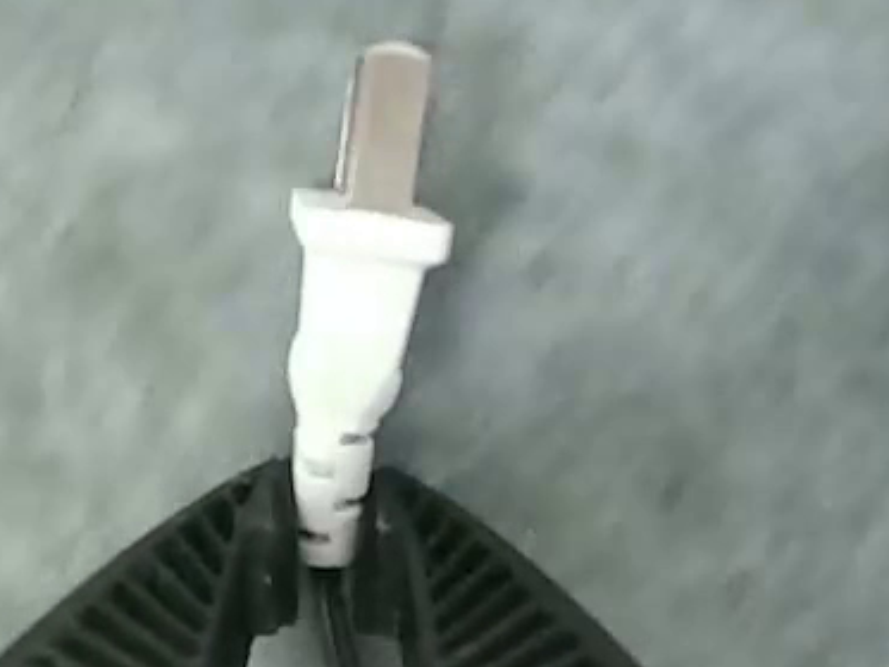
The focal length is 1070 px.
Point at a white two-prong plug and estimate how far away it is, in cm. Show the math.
Pixel: (349, 308)
Endpoints: (364, 495), (376, 43)
Apparent size = √((376 − 364)² + (495 − 43)²) = 452 px
True size ≈ 4.9 cm
Distance from the camera = focal length × true size ÷ apparent size = 1070 × 4.9 ÷ 452 = 11.6 cm
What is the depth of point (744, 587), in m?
0.13
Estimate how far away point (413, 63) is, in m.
0.11
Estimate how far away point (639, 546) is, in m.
0.13
